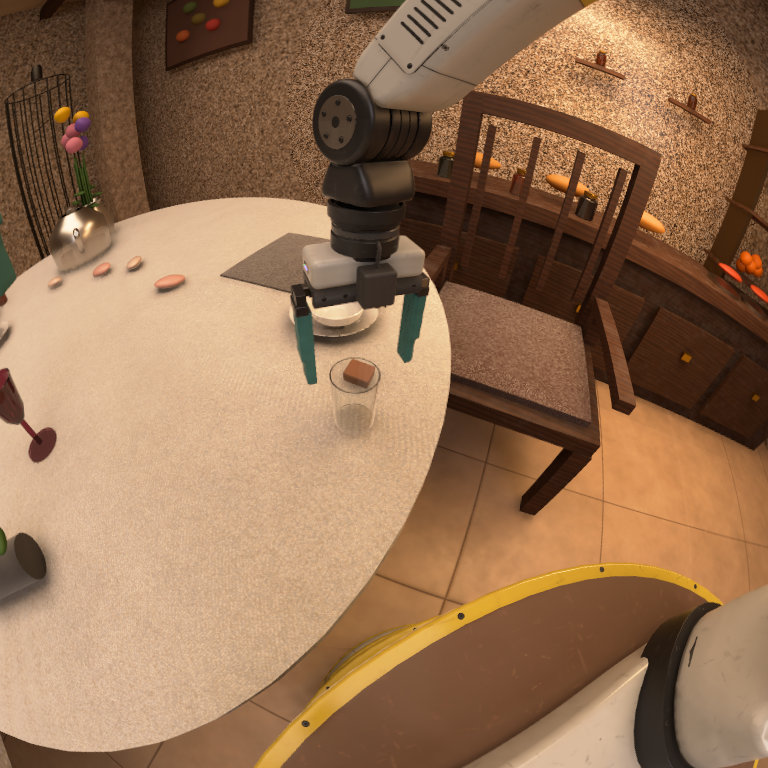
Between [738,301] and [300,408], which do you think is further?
[738,301]

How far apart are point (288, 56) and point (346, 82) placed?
3211 mm

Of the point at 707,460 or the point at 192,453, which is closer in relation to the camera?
the point at 192,453

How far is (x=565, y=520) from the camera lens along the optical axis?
117.0cm

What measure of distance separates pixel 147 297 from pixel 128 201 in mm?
3560

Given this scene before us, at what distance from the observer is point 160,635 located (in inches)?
9.87

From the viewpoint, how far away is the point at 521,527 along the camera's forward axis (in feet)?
3.78

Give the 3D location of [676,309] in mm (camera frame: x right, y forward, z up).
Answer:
(1556, 1290, 396)

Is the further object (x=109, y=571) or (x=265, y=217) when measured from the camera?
(x=265, y=217)

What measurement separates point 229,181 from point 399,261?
377.5 cm

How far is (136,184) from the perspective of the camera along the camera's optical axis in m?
2.66

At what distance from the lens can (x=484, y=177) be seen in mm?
1049

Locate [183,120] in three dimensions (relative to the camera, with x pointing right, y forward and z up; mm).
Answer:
(-2276, 2515, 2991)

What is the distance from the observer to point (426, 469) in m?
0.45

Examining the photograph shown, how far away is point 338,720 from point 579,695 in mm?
181

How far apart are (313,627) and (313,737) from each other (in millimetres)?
160

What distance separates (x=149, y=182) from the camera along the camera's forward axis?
3.27 meters

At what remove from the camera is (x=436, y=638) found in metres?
0.20

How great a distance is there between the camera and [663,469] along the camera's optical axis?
1.35m

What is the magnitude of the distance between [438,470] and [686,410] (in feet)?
5.94

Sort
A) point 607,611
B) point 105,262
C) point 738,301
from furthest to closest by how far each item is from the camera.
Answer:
point 738,301
point 105,262
point 607,611

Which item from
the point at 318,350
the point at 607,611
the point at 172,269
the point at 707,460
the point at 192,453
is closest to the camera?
the point at 607,611

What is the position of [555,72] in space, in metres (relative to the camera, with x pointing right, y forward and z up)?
(1.177, 1.388, 2.138)
